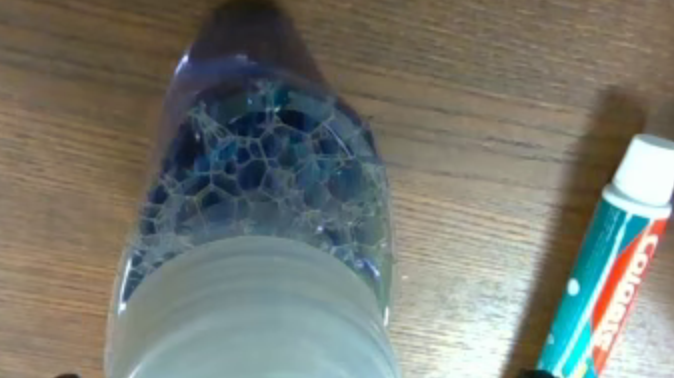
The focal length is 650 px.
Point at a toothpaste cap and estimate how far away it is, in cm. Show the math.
Location: (647, 179)
Edge pixels: (637, 198), (661, 139)
Size in pixels = √((661 − 637)² + (198 − 139)²) = 64 px
Actual size ≈ 2.0 cm
Distance from the camera = focal length × actual size / size in pixels = 650 × 2.0 / 64 = 20.3 cm
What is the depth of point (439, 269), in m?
0.229
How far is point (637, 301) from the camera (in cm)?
24.7
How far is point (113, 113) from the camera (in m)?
0.194
